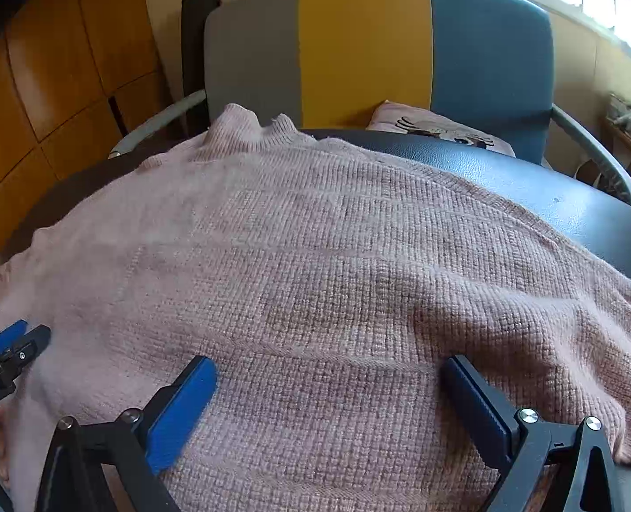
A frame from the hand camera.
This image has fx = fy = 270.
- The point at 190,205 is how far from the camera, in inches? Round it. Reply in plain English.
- Looking through the camera, the point at 190,205 is about 7 in away.
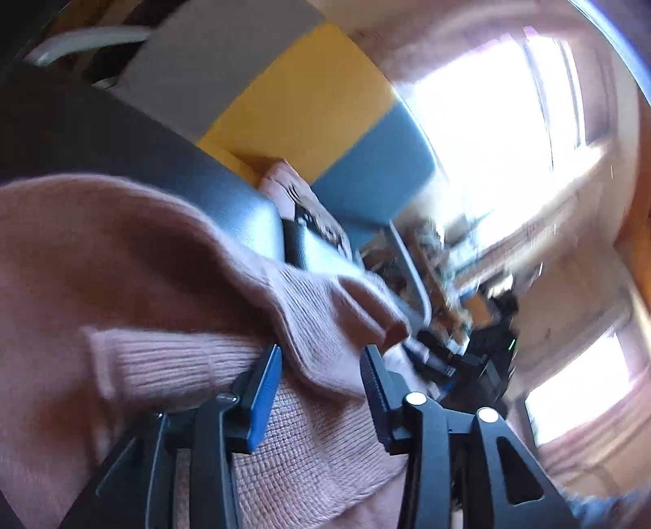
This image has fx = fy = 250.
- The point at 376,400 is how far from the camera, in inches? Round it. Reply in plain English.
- Looking through the camera, the point at 376,400 is about 3 in away.
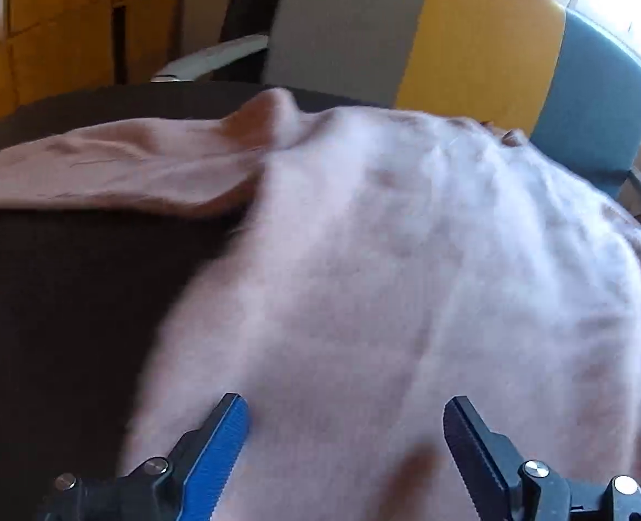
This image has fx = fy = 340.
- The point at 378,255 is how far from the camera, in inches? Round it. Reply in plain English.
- Looking through the camera, the point at 378,255 is about 7 in away.
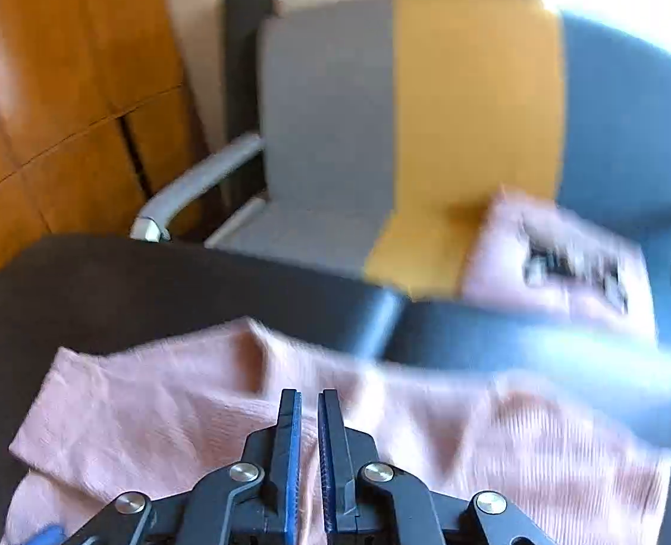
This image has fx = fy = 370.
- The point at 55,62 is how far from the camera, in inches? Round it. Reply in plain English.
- Looking through the camera, the point at 55,62 is about 27 in away.
